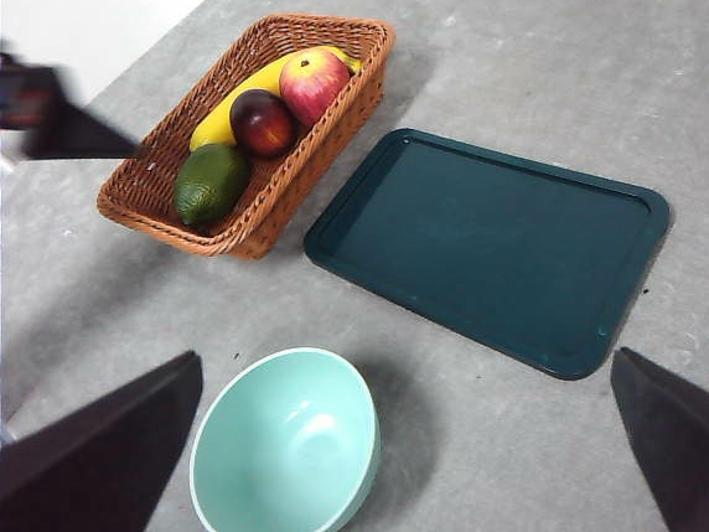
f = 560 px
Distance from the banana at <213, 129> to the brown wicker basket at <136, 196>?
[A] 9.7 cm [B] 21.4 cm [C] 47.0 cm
A
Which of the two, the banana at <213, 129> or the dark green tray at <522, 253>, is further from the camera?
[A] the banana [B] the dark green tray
A
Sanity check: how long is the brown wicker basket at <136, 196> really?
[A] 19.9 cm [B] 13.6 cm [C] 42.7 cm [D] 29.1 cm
D
